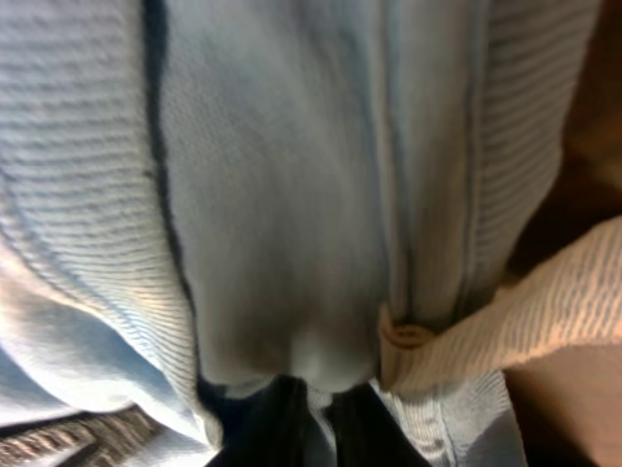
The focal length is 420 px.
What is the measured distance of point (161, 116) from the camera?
66 mm

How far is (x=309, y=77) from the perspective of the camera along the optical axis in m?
0.062

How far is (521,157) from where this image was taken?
0.066 m

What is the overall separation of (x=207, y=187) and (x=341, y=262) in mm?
28

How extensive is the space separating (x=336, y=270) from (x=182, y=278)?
30mm

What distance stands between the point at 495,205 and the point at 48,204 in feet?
0.248

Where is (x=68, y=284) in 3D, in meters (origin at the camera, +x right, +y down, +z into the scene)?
(-0.047, 0.010, 0.082)

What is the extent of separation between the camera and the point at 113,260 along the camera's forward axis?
3.02 inches

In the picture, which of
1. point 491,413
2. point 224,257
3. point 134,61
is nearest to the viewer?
point 134,61

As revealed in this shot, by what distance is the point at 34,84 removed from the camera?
61 millimetres

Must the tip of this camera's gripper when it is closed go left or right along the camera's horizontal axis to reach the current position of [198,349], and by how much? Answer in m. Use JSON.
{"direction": "left", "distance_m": 0.026}

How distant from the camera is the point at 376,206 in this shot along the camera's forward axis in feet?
0.238

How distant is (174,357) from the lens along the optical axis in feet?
0.298

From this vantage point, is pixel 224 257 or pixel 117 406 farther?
pixel 117 406

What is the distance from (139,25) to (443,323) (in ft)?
0.247

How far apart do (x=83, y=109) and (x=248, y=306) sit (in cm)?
4.6

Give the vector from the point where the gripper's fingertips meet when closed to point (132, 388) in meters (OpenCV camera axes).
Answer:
(-0.044, 0.003, 0.006)

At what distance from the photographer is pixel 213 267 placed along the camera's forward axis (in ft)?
0.268

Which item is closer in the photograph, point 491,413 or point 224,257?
point 224,257

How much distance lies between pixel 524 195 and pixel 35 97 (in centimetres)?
7.8

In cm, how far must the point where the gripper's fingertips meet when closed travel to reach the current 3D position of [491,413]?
4.4

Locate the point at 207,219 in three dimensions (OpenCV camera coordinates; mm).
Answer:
(-19, -2, 76)

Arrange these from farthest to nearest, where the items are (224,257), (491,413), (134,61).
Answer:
(491,413) > (224,257) > (134,61)

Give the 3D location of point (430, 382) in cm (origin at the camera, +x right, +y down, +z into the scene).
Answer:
(2.5, 3.1, 8.8)

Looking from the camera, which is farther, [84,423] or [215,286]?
[84,423]

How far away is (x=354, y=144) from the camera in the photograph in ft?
0.220
